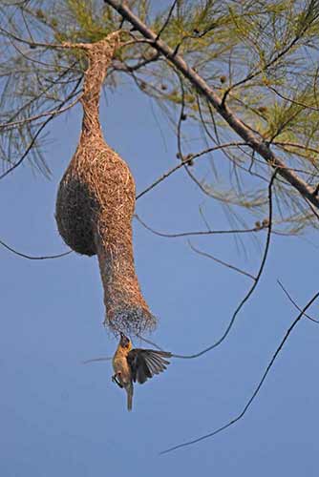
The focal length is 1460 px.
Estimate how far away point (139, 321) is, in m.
2.756
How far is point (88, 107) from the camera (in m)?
3.062
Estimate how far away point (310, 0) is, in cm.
322.8
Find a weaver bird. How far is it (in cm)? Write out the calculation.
Pixel: (136, 365)
Opposite edges: (114, 382), (167, 351)
Apparent size = √((167 − 114)² + (382 − 351)²) = 61 px
Real size ≈ 11.8 cm
Distance from the camera = focal length × real size ÷ apparent size = 1460 × 11.8 ÷ 61 = 282.4 cm
